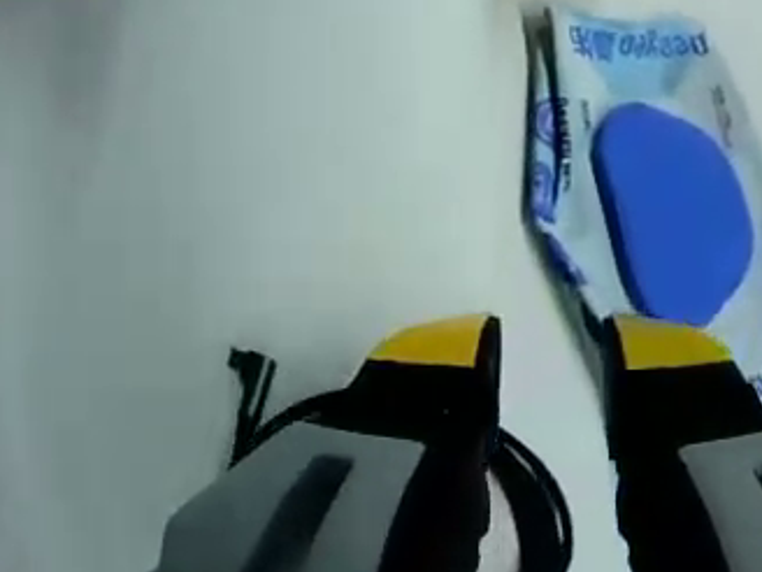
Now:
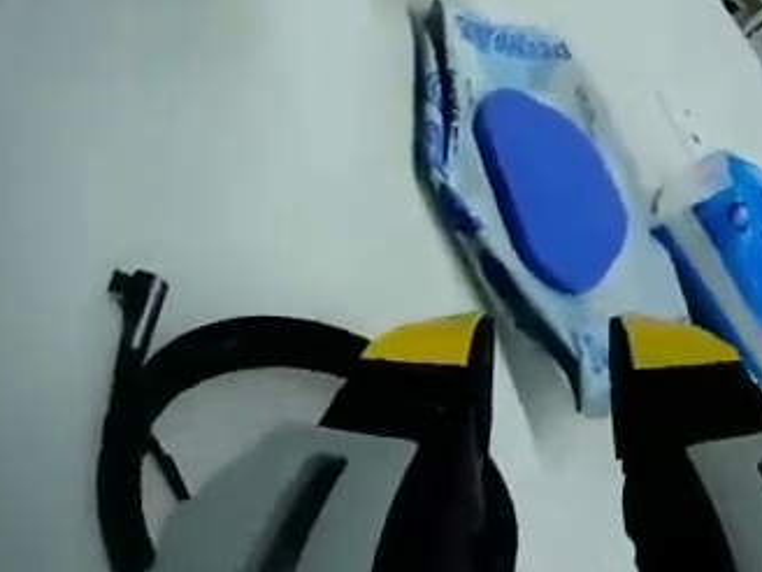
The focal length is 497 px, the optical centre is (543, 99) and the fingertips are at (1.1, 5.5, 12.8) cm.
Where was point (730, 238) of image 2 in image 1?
out of view
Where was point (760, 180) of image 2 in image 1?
out of view
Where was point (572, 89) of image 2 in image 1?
[708, 91]
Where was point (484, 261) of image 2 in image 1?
[587, 318]
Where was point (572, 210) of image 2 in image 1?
[692, 240]
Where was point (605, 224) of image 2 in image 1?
[727, 252]
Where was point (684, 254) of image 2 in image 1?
out of view
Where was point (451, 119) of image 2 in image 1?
[562, 155]
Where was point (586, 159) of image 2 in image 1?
[716, 175]
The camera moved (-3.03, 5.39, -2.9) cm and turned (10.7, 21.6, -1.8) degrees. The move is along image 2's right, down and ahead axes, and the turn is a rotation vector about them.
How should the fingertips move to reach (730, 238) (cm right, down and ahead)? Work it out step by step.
Match in image 1: out of view, so can't triangulate
Depth by eye ≈ 26.5 cm
Right of the camera ≈ 10.8 cm
Down from the camera ≈ 8.0 cm
From the fingertips = (right, down, depth) - fingertips = (10.8, 8.0, 26.5) - (1.1, 5.5, 12.8) = (9.7, 2.5, 13.7) cm
Between the fingers? no
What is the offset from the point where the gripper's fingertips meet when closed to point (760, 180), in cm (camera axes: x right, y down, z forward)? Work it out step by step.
Match in image 1: out of view, so can't triangulate
Depth by eye ≈ 29.3 cm
Right of the camera ≈ 13.9 cm
Down from the camera ≈ 5.2 cm
From the fingertips = (right, down, depth) - fingertips = (13.9, 5.2, 29.3) - (1.1, 5.5, 12.8) = (12.8, -0.3, 16.5) cm
Between the fingers? no
